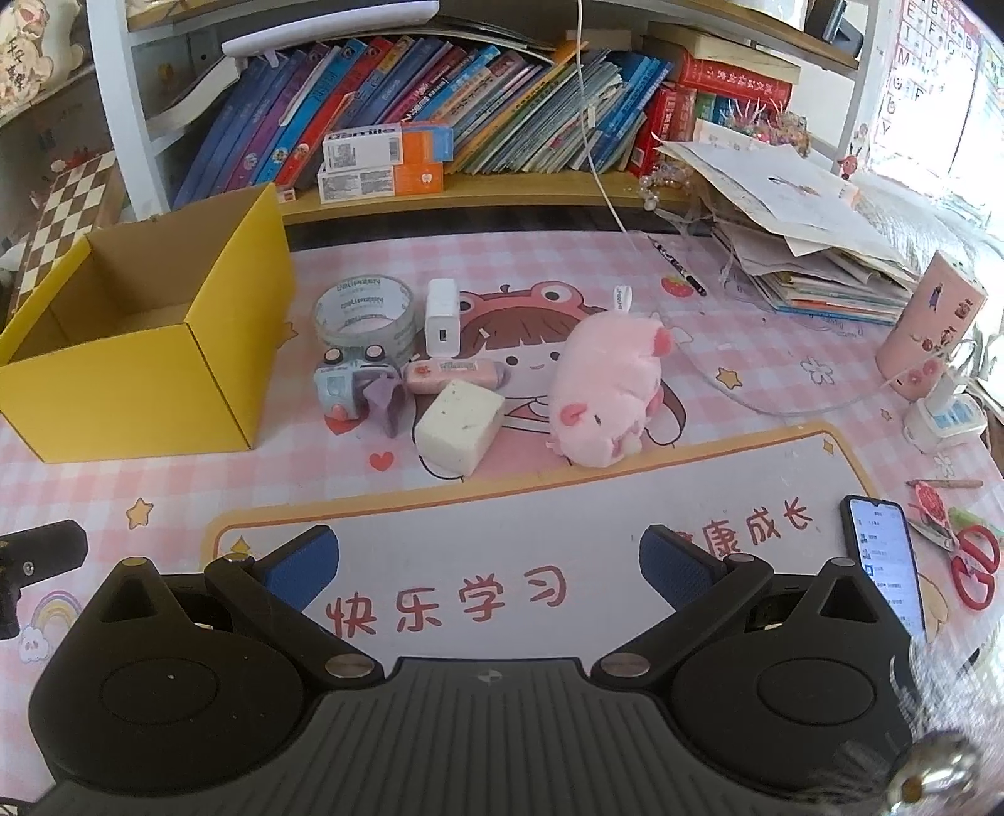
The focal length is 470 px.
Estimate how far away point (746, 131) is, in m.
0.504
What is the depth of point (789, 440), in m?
0.335
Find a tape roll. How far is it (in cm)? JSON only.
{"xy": [368, 310], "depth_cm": 40.6}
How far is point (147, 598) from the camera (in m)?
0.065
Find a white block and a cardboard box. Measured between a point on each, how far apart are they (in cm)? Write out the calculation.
White block: at (462, 423), depth ≈ 29.8 cm
Cardboard box: at (144, 344), depth ≈ 22.5 cm
Offset in the image plane ≈ 19.6 cm
Depth offset = 29.8 − 22.5 = 7.3 cm
Straight-line distance = √(offset in the image plane² + depth offset²) = √(19.6² + 7.3²) = 20.9 cm
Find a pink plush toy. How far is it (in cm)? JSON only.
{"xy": [604, 398], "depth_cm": 28.5}
